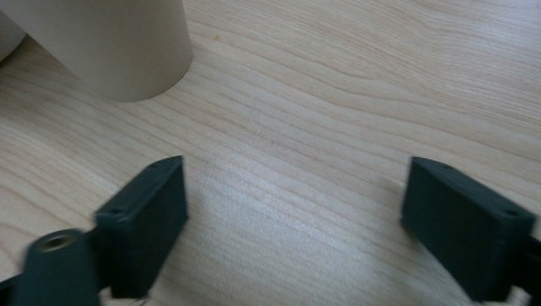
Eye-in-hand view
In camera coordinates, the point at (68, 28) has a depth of 89 mm.
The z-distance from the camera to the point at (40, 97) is 134 mm.
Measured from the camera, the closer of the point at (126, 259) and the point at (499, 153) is the point at (126, 259).
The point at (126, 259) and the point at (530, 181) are 150 mm apart.
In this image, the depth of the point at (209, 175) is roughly 117 mm.
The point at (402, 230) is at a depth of 107 mm.
